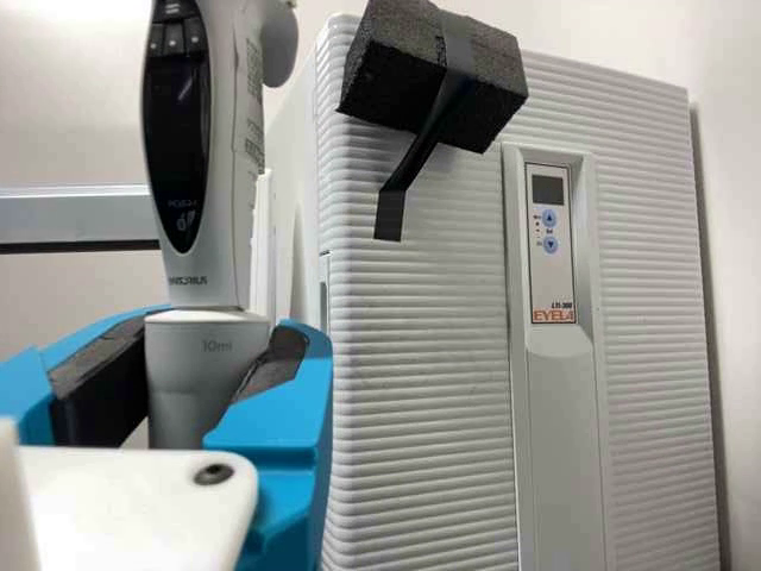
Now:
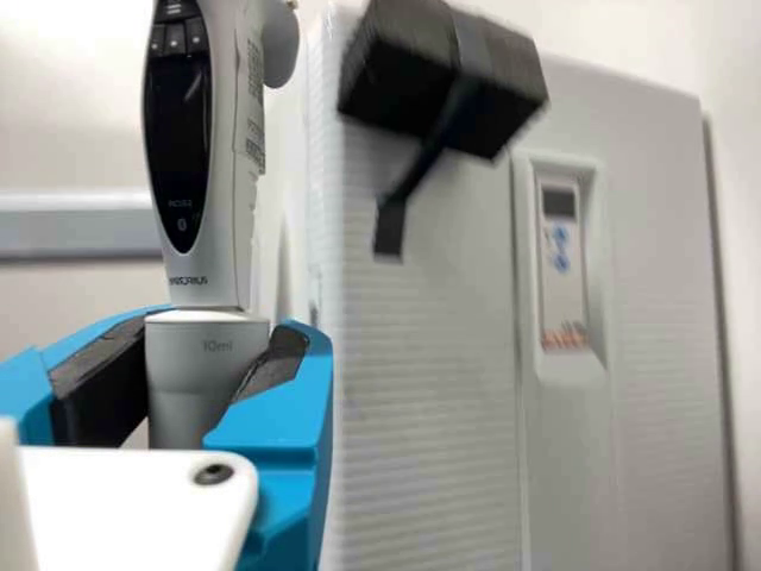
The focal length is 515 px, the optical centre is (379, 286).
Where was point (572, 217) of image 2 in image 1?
[560, 200]
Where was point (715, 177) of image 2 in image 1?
[699, 160]
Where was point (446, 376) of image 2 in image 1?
[443, 350]
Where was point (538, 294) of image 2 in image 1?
[528, 274]
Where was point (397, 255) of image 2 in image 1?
[398, 241]
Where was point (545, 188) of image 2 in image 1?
[534, 174]
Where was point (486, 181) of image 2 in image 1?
[478, 169]
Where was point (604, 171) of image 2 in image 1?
[591, 158]
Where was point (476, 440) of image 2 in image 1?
[471, 408]
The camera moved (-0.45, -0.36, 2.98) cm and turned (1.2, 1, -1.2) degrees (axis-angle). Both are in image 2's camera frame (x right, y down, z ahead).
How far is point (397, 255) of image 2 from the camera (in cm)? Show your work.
In image 1: (398, 241)
Lens distortion: small
Corrected for the turn = (398, 241) rotated by (-1.2, -1, 1.2) degrees = (390, 252)
Shift in x = 390 - 397 = -7 px, too small to triangulate
Estimated depth ≈ 30.4 cm
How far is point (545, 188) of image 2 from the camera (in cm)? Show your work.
In image 1: (534, 174)
Lens distortion: small
Corrected for the turn = (534, 174) rotated by (-1.2, -1, 1.2) degrees = (526, 189)
Shift in x = 526 - 545 = -19 px
Pixels from centre = 526 - 379 = 147 px
Depth = (focal length × move right - pixels from centre × move ahead) / shift = (515 × (-0.45) - 147 × 2.98) / (-19) = (-231.75 - 438.06) / (-19) = -669.81 / (-19) = 35.3 cm
